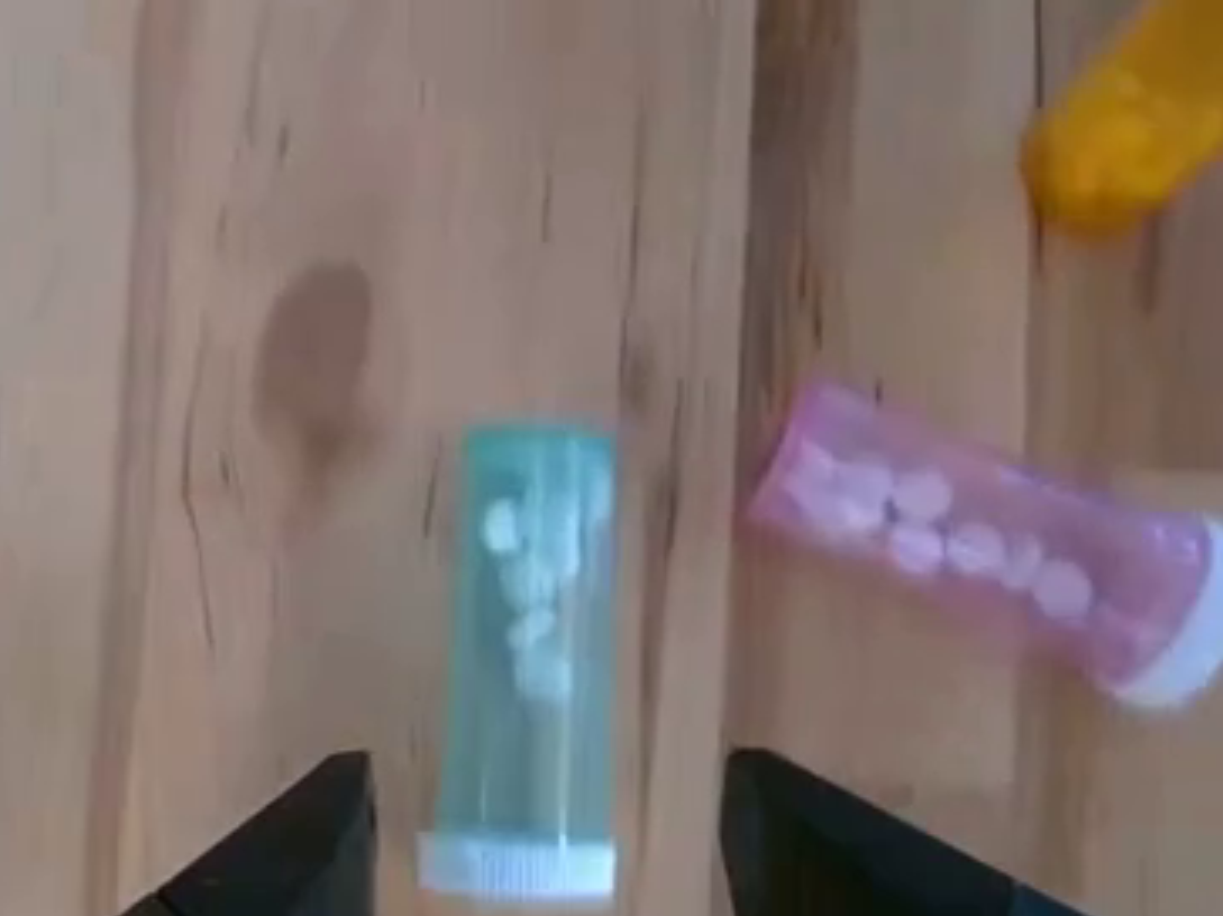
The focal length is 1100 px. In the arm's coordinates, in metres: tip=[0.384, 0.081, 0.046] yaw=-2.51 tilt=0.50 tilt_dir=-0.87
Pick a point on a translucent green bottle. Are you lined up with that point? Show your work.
Translucent green bottle: at (520, 840)
Where the gripper would land: (551, 781)
Error right in the picture ≈ -0.004 m
Error up in the picture ≈ -0.008 m
Picture right, in the arm's axes = (cos(yaw), sin(yaw)) = (cos(-2.51), sin(-2.51)) = (-0.807, -0.590)
Picture up, in the arm's axes = (-sin(yaw), cos(yaw)) = (0.590, -0.807)
Move = error right * picture right + error up * picture up = -0.004 * (-0.807, -0.590) + (-0.008) * (0.590, -0.807) = (-0.001, 0.009) m
New position = tip + move = (0.384, 0.081) + (-0.001, 0.009) = (0.383, 0.090) m
Distance to move = sqrt((-0.001)^2 + 0.009^2) = 0.009 m
Lined up (within 0.02 m)? 0.009 < 0.02, so yes
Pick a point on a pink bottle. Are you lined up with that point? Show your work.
Pink bottle: at (1110, 577)
Where the gripper would land: (551, 781)
Error right in the picture ≈ 0.082 m
Error up in the picture ≈ 0.029 m
Picture right, in the arm's axes = (cos(yaw), sin(yaw)) = (cos(-2.51), sin(-2.51)) = (-0.807, -0.590)
Picture up, in the arm's axes = (-sin(yaw), cos(yaw)) = (0.590, -0.807)
Move = error right * picture right + error up * picture up = 0.082 * (-0.807, -0.590) + 0.029 * (0.590, -0.807) = (-0.049, -0.072) m
New position = tip + move = (0.384, 0.081) + (-0.049, -0.072) = (0.335, 0.009) m
Distance to move = sqrt((-0.049)^2 + (-0.072)^2) = 0.087 m
Lined up (within 0.02 m)? 0.087 >= 0.02, so no
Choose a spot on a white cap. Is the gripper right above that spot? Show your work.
White cap: at (1187, 668)
Where the gripper would land: (551, 781)
Error right in the picture ≈ 0.082 m
Error up in the picture ≈ 0.014 m
Picture right, in the arm's axes = (cos(yaw), sin(yaw)) = (cos(-2.51), sin(-2.51)) = (-0.807, -0.590)
Picture up, in the arm's axes = (-sin(yaw), cos(yaw)) = (0.590, -0.807)
Move = error right * picture right + error up * picture up = 0.082 * (-0.807, -0.590) + 0.014 * (0.590, -0.807) = (-0.058, -0.060) m
New position = tip + move = (0.384, 0.081) + (-0.058, -0.060) = (0.326, 0.021) m
Distance to move = sqrt((-0.058)^2 + (-0.060)^2) = 0.083 m
Lined up (within 0.02 m)? 0.083 >= 0.02, so no
